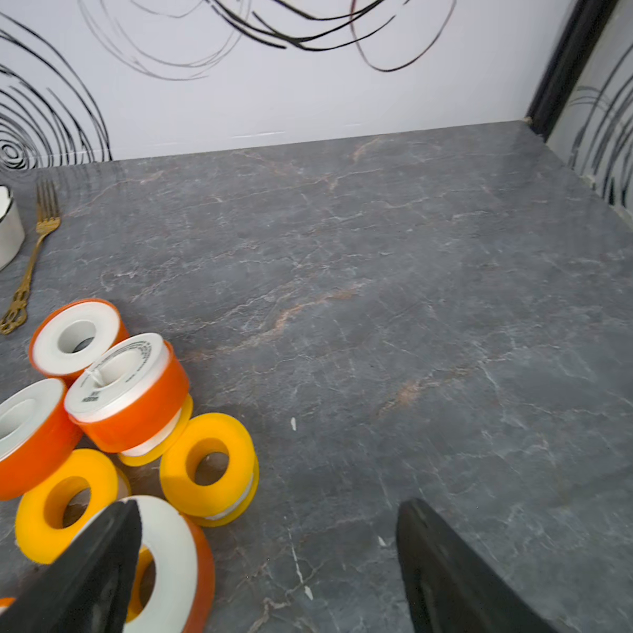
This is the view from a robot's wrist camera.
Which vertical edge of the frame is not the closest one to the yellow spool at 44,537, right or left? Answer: right
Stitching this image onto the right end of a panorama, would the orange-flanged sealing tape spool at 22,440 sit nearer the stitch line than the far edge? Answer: yes
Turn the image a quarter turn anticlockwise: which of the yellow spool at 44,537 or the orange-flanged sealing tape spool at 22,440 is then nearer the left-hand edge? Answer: the orange-flanged sealing tape spool
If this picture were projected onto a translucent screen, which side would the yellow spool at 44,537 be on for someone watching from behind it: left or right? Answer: right
